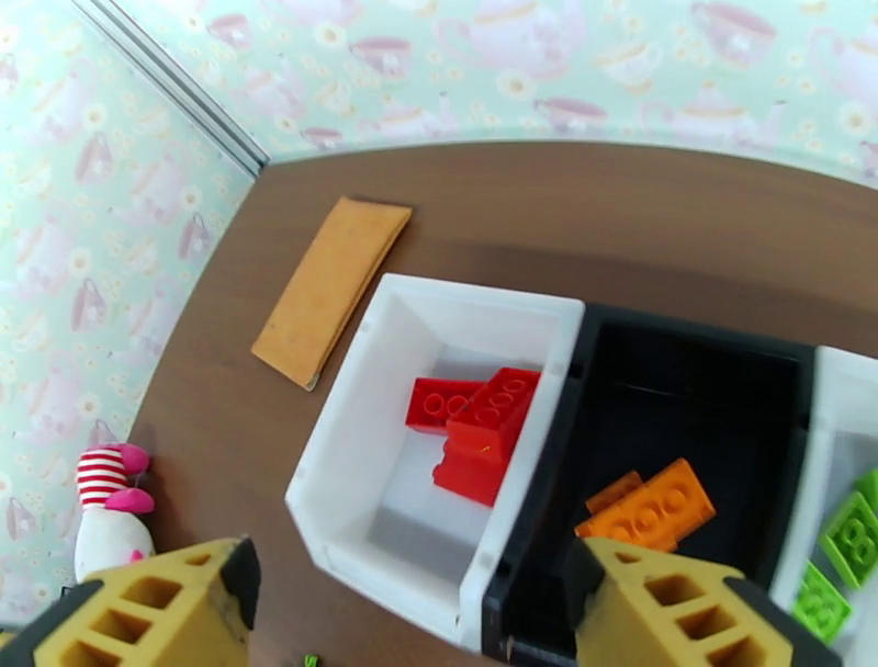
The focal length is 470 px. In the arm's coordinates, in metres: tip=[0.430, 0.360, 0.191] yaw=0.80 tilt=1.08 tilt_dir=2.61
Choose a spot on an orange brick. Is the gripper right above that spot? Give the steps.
Orange brick: at (629, 483)
Spot straight below the gripper: (536, 572)
Offset right in the image ~ 0.046 m
Offset up in the image ~ 0.040 m
Image right, in the arm's axes = (cos(yaw), sin(yaw)) = (cos(0.80), sin(0.80)) = (0.697, 0.717)
Image up, in the arm's axes = (-sin(yaw), cos(yaw)) = (-0.717, 0.697)
Move = offset right * image right + offset up * image up = 0.046 * (0.697, 0.717) + 0.040 * (-0.717, 0.697) = (0.003, 0.061) m
New position = tip + move = (0.430, 0.360) + (0.003, 0.061) = (0.433, 0.421) m
Length of the move = sqrt(0.003**2 + 0.061**2) = 0.061 m
Lined up (within 0.02 m)? 0.061 >= 0.02, so no
